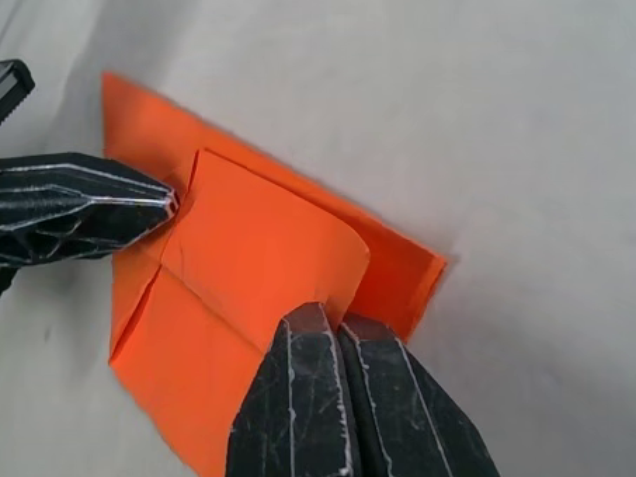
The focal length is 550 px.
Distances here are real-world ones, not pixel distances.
point-to-point distance the point at [389, 108]–the point at [524, 119]: 2.8 cm
lens-to-point at [291, 226] distance: 12.4 cm
sensor-to-point at [524, 119] distance: 10.0 cm
direct distance the point at [603, 261]–the point at [122, 271]: 12.8 cm
